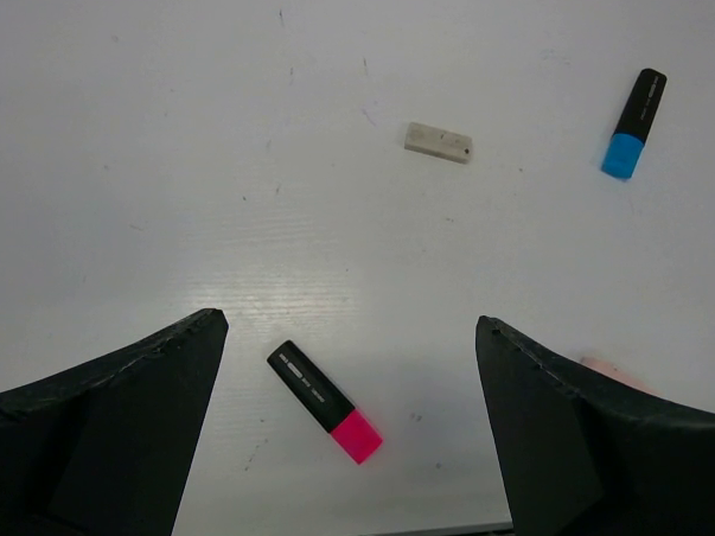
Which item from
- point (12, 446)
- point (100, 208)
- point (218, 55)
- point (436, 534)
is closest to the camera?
point (12, 446)

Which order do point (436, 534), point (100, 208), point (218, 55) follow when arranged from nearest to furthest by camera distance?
point (436, 534), point (100, 208), point (218, 55)

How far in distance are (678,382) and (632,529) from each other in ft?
1.253

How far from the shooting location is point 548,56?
412 millimetres

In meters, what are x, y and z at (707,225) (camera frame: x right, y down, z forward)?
(0.302, -0.036, 0.392)

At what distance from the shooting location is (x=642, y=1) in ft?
1.395

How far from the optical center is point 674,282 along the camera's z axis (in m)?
0.383

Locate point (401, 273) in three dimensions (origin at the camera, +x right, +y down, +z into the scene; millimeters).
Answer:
(35, 4, 375)

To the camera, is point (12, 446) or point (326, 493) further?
point (326, 493)

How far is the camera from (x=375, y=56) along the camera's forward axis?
0.405 meters

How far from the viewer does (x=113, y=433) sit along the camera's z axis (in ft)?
0.291

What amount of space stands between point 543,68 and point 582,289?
0.200m

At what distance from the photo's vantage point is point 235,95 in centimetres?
39.4

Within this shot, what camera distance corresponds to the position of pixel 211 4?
0.407m

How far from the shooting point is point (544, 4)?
16.55 inches

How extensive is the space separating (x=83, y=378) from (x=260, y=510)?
300mm

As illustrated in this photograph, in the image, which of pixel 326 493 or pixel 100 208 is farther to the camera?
pixel 100 208

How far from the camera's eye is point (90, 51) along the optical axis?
395 millimetres

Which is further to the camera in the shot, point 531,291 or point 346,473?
point 531,291

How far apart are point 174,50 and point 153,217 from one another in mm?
147

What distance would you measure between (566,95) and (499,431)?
376 millimetres

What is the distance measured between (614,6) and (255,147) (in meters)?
0.354

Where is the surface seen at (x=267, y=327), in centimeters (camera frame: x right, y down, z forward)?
(-7.0, 4.7, 36.4)
